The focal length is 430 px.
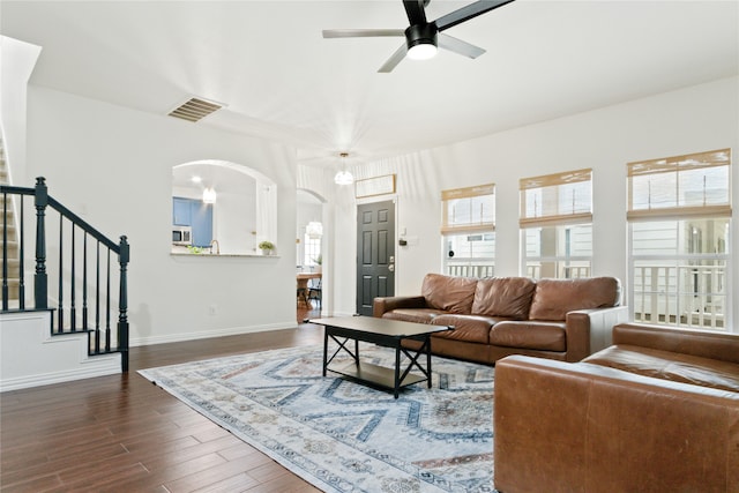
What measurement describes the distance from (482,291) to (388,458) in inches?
122

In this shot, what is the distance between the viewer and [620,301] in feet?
14.5

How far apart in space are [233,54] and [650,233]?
176 inches

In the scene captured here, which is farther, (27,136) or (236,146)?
(236,146)

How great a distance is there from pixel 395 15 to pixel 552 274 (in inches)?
142

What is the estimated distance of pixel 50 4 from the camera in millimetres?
2953

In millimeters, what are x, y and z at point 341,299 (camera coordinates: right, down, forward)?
(-524, 983, 7902)

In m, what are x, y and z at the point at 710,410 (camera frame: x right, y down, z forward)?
(1.01, 0.48, 1.26)

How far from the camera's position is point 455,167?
6156 millimetres

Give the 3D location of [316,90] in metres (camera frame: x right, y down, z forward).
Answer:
(-0.53, -1.58, 4.32)

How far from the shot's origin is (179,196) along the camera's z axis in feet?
34.1

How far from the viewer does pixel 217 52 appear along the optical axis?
3.57 meters

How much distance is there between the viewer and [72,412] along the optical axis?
111 inches

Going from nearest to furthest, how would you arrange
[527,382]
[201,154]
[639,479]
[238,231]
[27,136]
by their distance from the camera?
[639,479]
[527,382]
[27,136]
[201,154]
[238,231]

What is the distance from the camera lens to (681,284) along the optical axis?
427 centimetres

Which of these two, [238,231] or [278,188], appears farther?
[238,231]

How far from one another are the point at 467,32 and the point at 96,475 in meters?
3.59

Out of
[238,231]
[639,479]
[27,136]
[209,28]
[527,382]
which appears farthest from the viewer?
[238,231]

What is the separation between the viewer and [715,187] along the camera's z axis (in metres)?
4.04

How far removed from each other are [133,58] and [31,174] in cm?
178

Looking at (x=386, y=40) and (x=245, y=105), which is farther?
(x=245, y=105)

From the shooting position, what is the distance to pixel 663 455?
1.32m

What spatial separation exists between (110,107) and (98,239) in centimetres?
190
